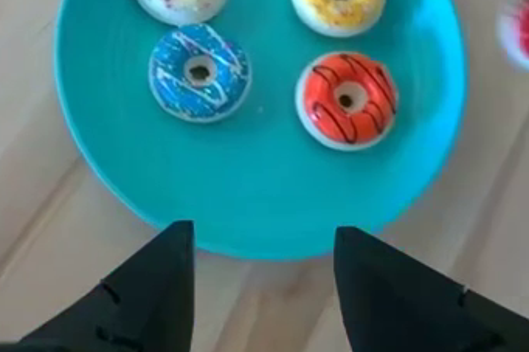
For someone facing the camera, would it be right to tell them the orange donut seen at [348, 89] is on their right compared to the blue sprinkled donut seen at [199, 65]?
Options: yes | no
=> no
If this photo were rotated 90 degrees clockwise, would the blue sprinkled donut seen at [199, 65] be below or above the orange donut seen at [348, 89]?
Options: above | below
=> above
